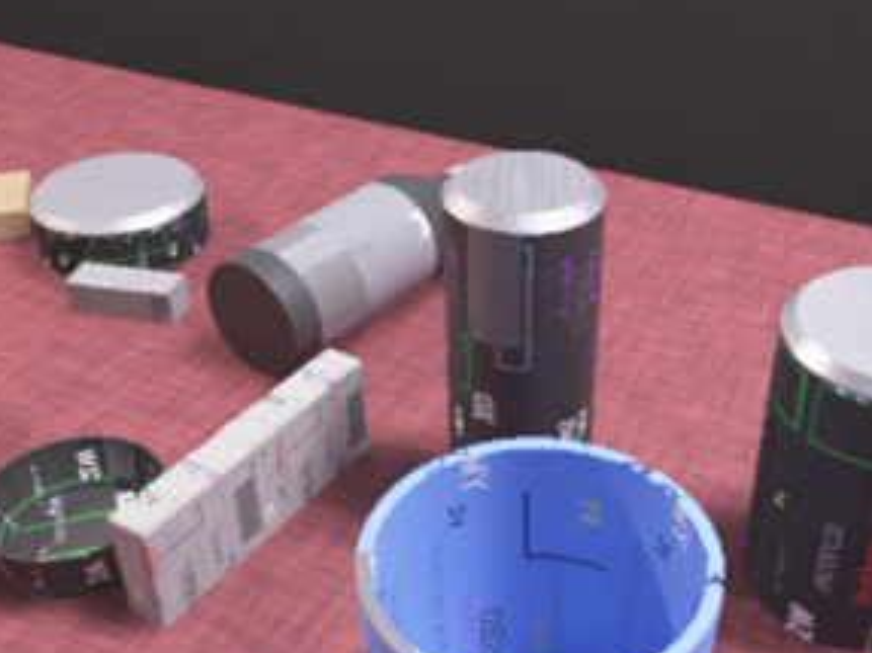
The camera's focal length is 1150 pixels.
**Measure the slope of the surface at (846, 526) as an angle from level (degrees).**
Around 90°.

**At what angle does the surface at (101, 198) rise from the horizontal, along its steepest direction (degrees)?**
Around 0°.

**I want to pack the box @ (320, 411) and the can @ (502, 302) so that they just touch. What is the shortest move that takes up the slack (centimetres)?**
Around 4 cm.

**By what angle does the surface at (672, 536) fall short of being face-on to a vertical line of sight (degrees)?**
Around 89°.

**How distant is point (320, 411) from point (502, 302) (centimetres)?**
Around 10 cm.

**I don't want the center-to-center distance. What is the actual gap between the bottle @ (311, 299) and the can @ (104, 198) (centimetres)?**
Around 7 cm.

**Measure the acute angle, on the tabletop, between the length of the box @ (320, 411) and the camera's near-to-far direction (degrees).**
Around 35°.

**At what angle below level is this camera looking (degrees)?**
Around 33°.

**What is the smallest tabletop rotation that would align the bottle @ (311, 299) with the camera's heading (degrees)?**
Around 41°.

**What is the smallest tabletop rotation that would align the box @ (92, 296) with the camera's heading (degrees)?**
Around 74°.

